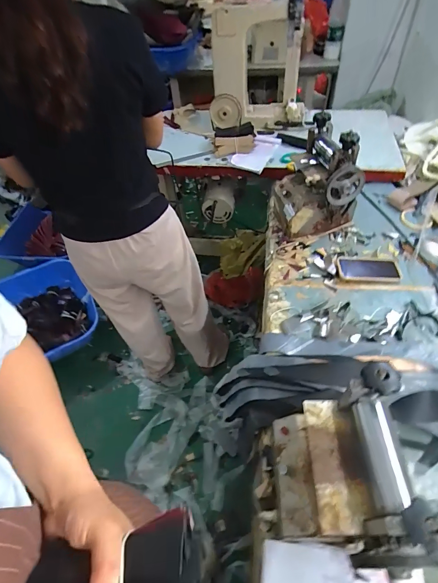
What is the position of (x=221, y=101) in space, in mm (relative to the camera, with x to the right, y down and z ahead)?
(10, -684, 1178)

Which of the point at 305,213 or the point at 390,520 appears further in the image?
the point at 305,213

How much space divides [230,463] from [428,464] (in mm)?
814

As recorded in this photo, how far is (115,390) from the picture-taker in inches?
58.01

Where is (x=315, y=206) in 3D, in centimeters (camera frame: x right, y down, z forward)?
(26.6, -23.4, 89.9)

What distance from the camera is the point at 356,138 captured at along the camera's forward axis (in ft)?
2.472

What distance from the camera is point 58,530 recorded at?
0.292 m

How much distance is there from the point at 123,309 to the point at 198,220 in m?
1.200

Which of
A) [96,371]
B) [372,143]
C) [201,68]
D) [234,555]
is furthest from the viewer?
[201,68]

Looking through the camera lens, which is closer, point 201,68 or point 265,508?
point 265,508

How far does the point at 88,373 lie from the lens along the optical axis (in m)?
1.507

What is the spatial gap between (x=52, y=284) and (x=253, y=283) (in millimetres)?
1060

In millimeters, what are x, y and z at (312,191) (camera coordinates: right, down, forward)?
(262, -282, 924)

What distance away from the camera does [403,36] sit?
141.6 centimetres

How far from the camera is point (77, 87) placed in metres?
0.484

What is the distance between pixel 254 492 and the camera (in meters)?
0.576

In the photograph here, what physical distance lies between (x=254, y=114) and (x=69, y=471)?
4.294ft

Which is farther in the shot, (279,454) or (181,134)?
(181,134)

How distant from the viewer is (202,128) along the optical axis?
4.355 feet

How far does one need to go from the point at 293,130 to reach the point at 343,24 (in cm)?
61.0

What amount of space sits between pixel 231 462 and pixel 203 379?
0.365 meters

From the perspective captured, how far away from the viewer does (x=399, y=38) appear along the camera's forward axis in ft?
4.670

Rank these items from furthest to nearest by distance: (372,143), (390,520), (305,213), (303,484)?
(372,143), (305,213), (303,484), (390,520)
